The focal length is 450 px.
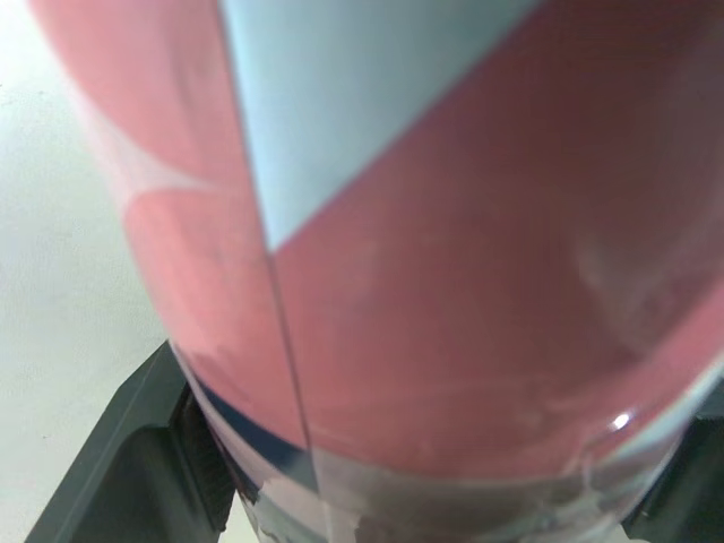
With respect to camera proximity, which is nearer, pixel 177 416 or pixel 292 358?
pixel 177 416

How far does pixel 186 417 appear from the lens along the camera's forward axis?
0.067 m

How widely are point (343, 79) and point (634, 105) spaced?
0.066 m

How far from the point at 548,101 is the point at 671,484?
0.076 meters

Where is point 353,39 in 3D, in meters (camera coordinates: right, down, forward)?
(-0.002, -0.051, 0.098)

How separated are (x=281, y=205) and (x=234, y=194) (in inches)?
0.56

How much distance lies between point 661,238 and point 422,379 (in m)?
0.073

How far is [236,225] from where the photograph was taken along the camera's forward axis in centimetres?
10.8

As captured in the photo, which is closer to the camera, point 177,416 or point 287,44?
point 177,416

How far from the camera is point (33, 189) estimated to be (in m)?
0.120

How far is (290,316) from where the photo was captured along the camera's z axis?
0.321 feet

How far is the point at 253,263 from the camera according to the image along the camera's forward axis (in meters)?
0.104

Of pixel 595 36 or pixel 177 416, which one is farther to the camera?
pixel 595 36

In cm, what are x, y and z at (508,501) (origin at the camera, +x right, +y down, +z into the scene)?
(2.5, 4.0, 7.7)

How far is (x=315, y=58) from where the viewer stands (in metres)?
0.099

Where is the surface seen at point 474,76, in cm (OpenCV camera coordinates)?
(2.4, -4.3, 9.7)

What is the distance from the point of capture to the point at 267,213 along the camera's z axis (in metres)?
0.105

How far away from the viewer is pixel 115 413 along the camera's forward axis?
0.063m

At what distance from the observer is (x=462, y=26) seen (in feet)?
0.316
